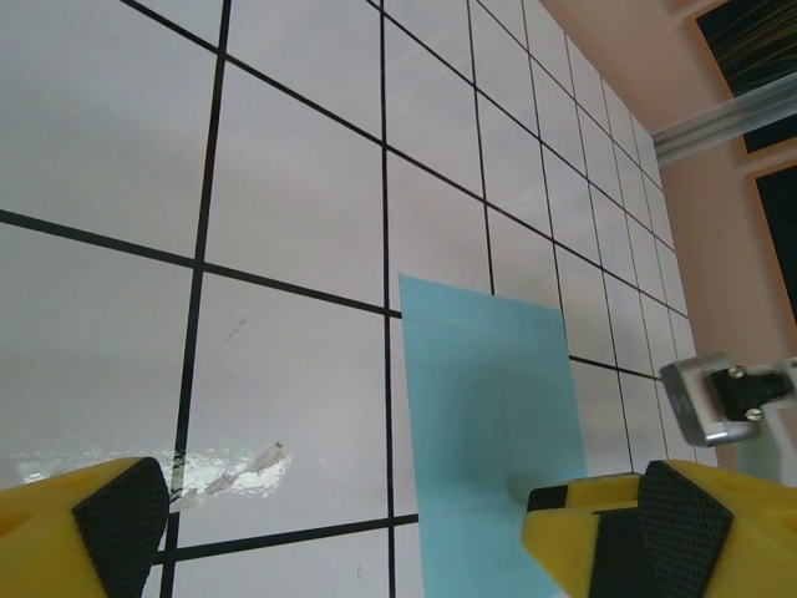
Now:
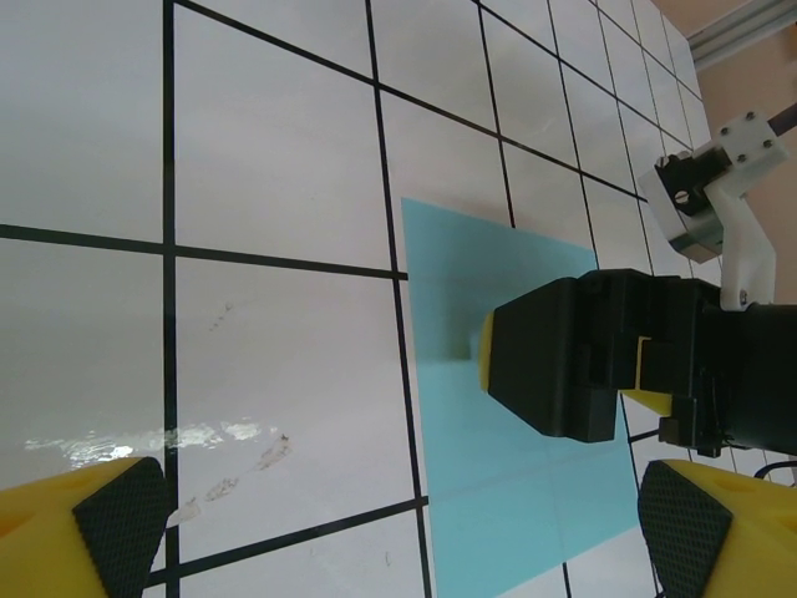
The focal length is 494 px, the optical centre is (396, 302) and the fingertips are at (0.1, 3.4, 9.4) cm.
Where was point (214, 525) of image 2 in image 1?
[211, 516]
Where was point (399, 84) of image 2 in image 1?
[402, 146]
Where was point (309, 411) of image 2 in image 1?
[302, 424]
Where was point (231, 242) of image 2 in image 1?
[252, 265]
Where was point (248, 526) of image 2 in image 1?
[240, 522]
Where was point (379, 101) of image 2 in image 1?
[385, 160]
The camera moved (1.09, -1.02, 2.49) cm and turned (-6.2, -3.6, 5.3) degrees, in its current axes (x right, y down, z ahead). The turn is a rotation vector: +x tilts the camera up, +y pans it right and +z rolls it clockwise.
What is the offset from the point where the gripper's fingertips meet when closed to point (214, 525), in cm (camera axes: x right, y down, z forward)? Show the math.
In image 1: (211, 516)
Lens distortion: small
Without the rotation = (211, 516) rotated by (6.2, 3.6, -5.3) degrees = (269, 465)
Parallax in y = 465 - 525 = -60 px
Pixels from centre = 465 - 302 = 163 px
Depth = (focal length × move down - pixels from centre × move ahead) / parallax = (494 × (-1.02) - 163 × 2.49) / (-60) = (-503.88 - 405.87) / (-60) = -909.75 / (-60) = 15.2 cm
Right of the camera = (x - centre x) × depth / focal length = (214 - 396) × 15.2 / 494 = -5.6 cm
Down from the camera = (y - centre y) × depth / focal length = (525 - 302) × 15.2 / 494 = 6.9 cm
Offset = (right, down, depth) - fingertips = (-5.6, 6.9, 15.2) - (0.1, 3.4, 9.4) = (-5.7, 3.5, 5.8) cm
Between the fingers? no
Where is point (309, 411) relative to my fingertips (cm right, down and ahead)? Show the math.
In image 1: (302, 424)
Lens distortion: small
Without the rotation = (302, 424) rotated by (6.2, 3.6, -5.3) degrees = (344, 374)
Parallax in y = 374 - 411 = -37 px
Pixels from centre = 374 - 302 = 72 px
Depth = (focal length × move down - pixels from centre × move ahead) / parallax = (494 × (-1.02) - 72 × 2.49) / (-37) = (-503.88 - 179.28) / (-37) = -683.16 / (-37) = 18.5 cm
Right of the camera = (x - centre x) × depth / focal length = (309 - 396) × 18.5 / 494 = -3.3 cm
Down from the camera = (y - centre y) × depth / focal length = (411 - 302) × 18.5 / 494 = 4.1 cm
Offset = (right, down, depth) - fingertips = (-3.3, 4.1, 18.5) - (0.1, 3.4, 9.4) = (-3.4, 0.7, 9.1) cm
Between the fingers? no
